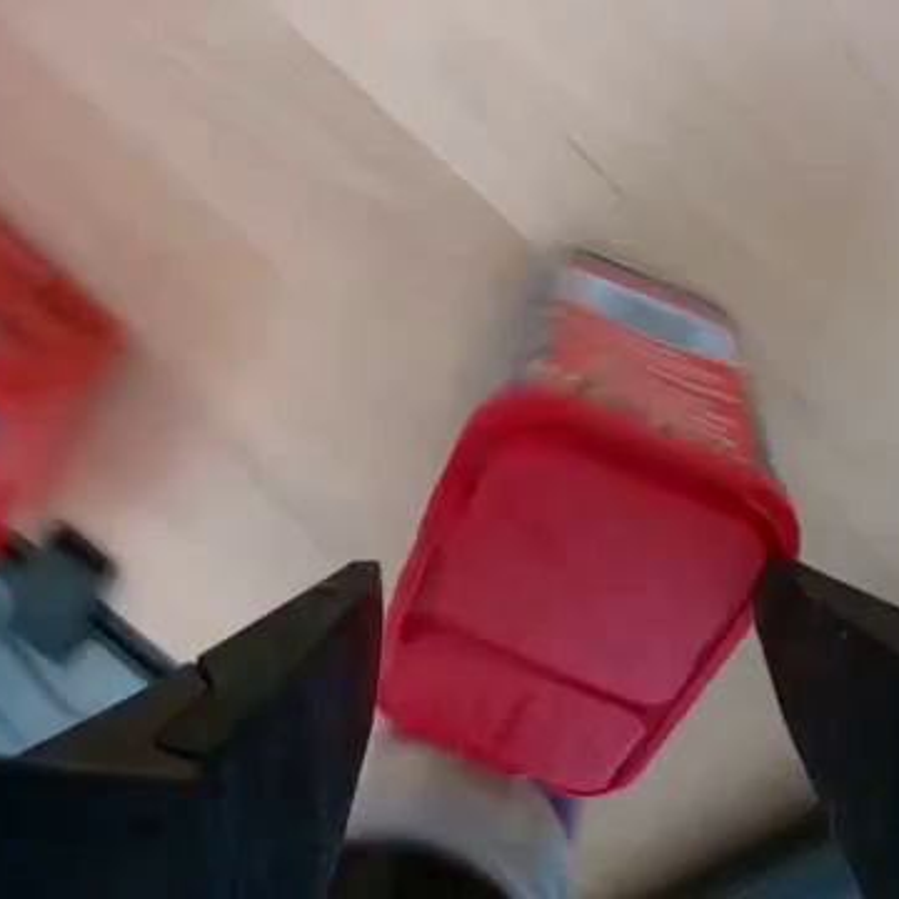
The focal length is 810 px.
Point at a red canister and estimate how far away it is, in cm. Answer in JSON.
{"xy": [590, 588], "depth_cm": 10.7}
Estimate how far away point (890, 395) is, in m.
0.163
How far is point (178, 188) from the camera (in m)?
0.186
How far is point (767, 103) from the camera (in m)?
0.147
